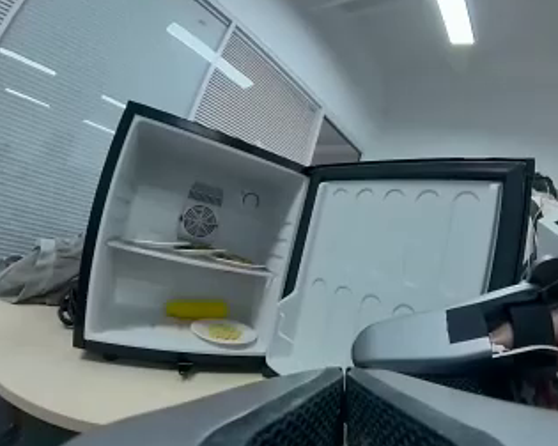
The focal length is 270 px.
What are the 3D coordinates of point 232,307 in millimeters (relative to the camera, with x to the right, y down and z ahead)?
(-128, 225, 715)

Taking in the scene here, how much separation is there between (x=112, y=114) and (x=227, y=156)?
3.734 feet

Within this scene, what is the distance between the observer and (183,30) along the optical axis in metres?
1.440

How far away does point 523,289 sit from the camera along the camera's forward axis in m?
0.093

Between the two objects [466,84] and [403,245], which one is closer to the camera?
[403,245]

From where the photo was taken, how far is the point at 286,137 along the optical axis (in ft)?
7.068

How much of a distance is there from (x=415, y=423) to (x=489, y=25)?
130.28 inches

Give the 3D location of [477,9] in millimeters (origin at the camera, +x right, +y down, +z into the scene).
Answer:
(1714, -2056, 1674)

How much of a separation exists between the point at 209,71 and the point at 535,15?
2832 millimetres

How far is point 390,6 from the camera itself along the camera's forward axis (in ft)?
6.673

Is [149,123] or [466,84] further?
[466,84]

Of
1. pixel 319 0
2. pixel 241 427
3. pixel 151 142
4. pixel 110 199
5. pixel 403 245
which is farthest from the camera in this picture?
pixel 319 0

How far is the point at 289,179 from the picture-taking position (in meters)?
0.611

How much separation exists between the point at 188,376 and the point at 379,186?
20.15 inches

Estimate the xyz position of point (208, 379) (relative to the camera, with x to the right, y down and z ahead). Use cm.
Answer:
(-15.1, 30.8, 49.3)

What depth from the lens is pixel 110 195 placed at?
17.92 inches

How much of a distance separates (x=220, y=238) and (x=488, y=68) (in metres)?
3.284

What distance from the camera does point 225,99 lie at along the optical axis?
1740 millimetres

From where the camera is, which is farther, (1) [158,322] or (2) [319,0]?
(2) [319,0]

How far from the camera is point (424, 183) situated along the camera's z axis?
364 mm

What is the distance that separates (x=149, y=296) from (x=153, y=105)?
119.4 cm

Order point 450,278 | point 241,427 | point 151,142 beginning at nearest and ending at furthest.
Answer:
1. point 241,427
2. point 450,278
3. point 151,142

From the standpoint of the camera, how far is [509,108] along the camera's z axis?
194.8cm
